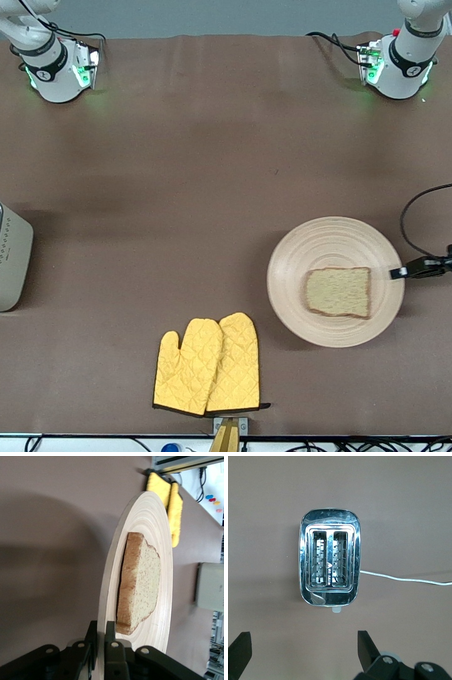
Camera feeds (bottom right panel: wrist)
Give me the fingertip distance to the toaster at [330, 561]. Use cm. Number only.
30.4
